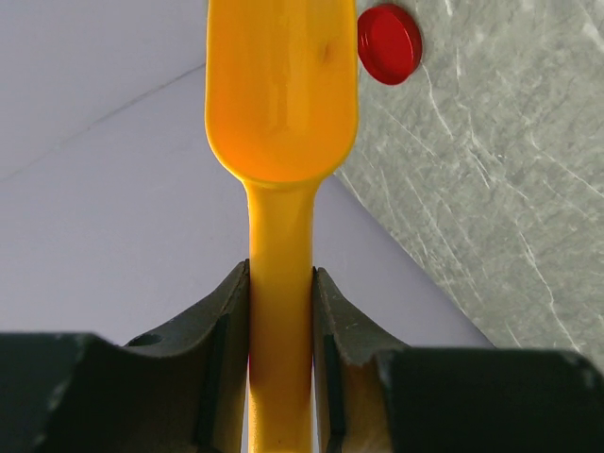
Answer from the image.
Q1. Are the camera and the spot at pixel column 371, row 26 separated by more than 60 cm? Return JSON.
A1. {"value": false}

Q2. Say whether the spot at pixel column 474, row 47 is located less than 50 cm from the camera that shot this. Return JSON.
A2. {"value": true}

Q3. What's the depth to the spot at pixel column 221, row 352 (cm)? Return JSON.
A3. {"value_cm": 8}

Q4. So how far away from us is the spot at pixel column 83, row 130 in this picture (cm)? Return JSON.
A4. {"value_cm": 59}

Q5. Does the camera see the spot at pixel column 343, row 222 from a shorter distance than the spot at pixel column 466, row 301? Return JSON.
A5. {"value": false}

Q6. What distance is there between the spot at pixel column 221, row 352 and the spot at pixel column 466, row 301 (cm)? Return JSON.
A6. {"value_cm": 48}

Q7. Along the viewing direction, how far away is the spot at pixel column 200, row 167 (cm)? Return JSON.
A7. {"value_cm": 60}

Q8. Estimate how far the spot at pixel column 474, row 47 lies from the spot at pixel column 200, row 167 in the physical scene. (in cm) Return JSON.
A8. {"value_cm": 45}

